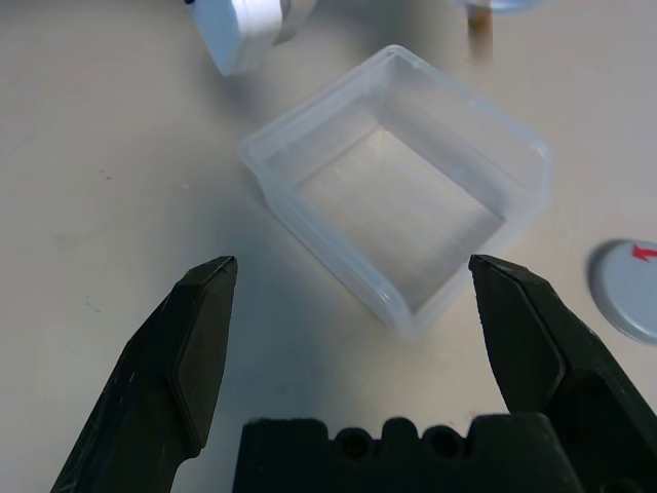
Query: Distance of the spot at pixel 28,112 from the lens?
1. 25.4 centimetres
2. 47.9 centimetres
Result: 1
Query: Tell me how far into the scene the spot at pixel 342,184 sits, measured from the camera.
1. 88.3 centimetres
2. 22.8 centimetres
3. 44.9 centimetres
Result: 2
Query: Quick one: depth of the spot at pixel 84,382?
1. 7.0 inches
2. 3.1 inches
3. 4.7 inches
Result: 1
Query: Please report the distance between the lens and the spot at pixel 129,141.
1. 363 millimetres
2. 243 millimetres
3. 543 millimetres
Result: 2
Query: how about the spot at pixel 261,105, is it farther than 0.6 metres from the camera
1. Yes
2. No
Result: 2
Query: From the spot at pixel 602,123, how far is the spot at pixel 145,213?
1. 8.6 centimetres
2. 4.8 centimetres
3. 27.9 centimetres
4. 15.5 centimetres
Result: 3
